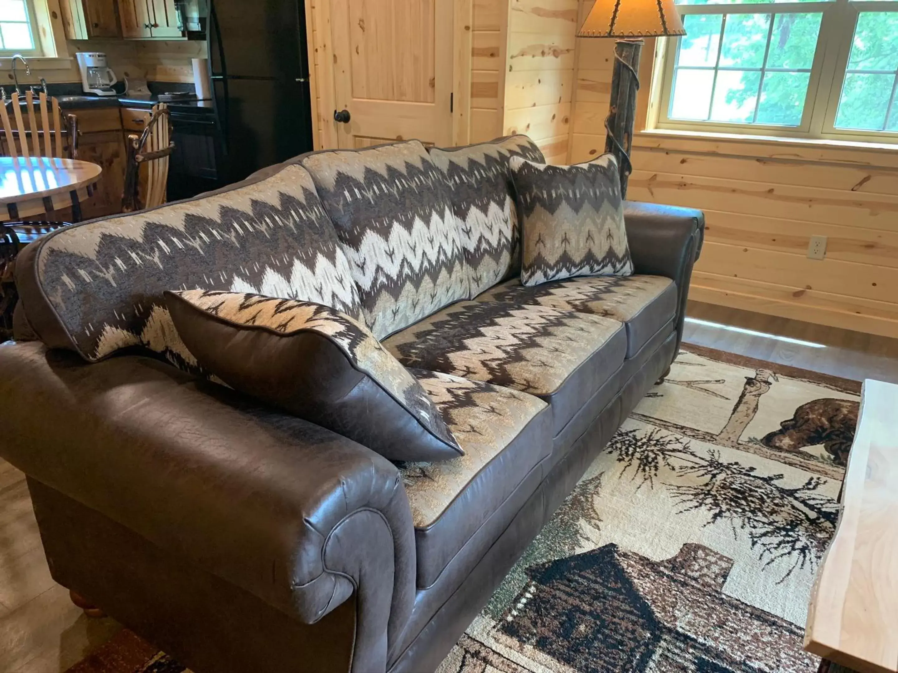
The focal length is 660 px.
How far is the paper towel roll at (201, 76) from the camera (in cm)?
428.9
